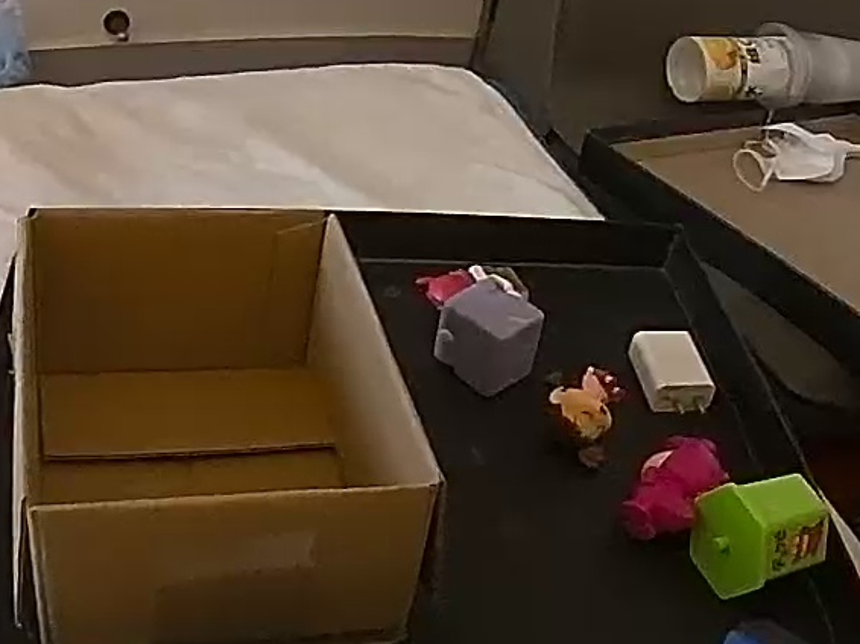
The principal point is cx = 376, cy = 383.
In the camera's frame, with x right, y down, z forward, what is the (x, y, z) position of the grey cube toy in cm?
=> (7.2, -2.0, 59.6)
